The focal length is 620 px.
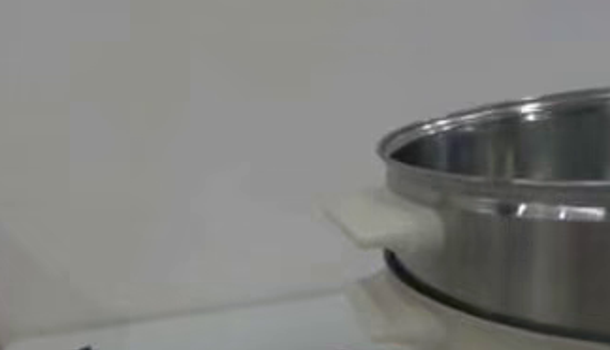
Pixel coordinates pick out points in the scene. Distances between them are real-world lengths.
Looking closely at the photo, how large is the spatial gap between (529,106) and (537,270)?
26.2 cm

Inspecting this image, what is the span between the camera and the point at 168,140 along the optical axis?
68.3cm

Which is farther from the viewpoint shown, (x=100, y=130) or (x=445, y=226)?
(x=100, y=130)

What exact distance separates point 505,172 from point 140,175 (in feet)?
1.232

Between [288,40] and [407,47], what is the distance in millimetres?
126

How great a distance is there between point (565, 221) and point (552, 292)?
0.037m

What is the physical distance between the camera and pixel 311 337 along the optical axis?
0.634 meters

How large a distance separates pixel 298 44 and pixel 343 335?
1.016ft

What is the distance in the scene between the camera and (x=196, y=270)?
709 mm

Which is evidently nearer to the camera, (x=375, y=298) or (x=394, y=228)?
(x=394, y=228)

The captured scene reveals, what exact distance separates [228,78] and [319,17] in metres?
0.114

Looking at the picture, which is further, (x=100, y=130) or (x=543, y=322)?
(x=100, y=130)

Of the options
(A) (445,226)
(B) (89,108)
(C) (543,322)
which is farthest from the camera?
(B) (89,108)

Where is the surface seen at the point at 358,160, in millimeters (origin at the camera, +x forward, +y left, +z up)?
(710, -56, 15)

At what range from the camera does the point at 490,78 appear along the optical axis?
0.710 m

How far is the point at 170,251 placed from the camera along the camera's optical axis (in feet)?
2.304

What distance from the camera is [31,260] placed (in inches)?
26.96

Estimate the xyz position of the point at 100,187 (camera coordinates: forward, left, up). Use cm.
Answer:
(68.1, 23.3, -1.3)

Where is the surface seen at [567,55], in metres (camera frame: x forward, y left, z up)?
(0.712, -0.269, 0.123)

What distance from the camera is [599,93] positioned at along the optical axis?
0.545 meters

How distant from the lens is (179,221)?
69.8cm

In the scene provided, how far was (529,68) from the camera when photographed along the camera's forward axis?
71.2 centimetres

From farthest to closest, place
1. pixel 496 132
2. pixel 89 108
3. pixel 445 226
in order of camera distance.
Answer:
pixel 89 108
pixel 496 132
pixel 445 226
